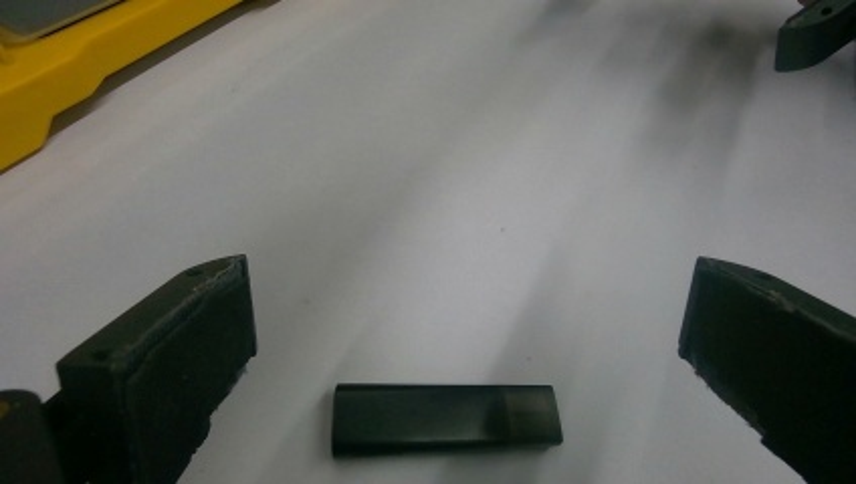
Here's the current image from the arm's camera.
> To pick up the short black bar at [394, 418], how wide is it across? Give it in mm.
16
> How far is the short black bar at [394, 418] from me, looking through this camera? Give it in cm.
11.5
